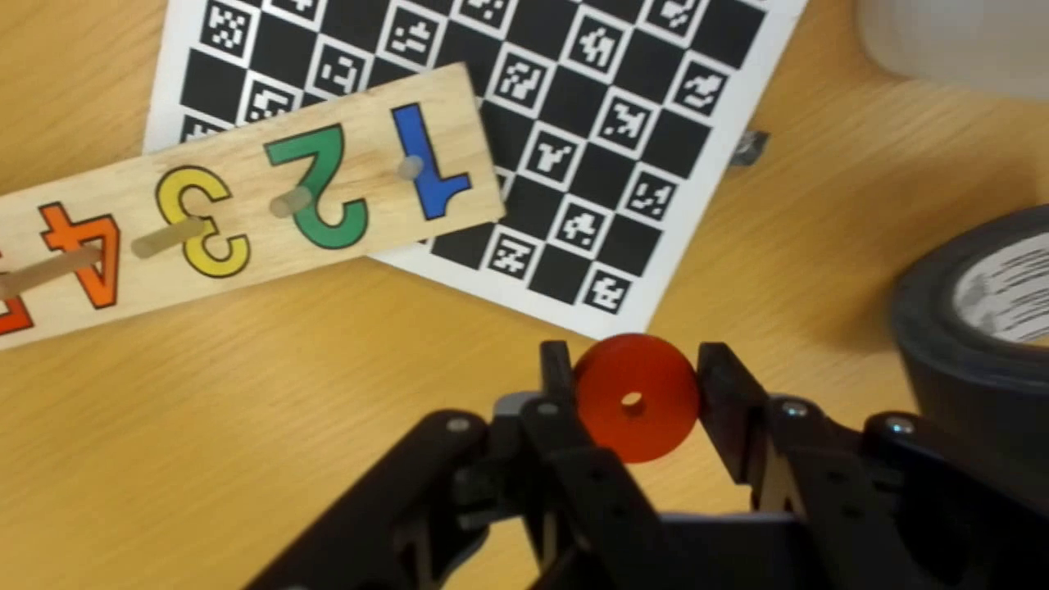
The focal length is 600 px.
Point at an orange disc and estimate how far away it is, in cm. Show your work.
Position in the image: (635, 375)
Opposite edges: (632, 334), (643, 462)
Apparent size = √((643 − 632)² + (462 − 334)²) = 128 px
Physical size ≈ 3.6 cm
Distance = focal length × physical size / apparent size = 600 × 3.6 / 128 = 16.9 cm
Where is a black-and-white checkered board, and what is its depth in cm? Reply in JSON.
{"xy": [606, 76], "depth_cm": 20.9}
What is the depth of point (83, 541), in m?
0.282
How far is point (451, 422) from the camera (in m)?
0.118
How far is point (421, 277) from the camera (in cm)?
24.7
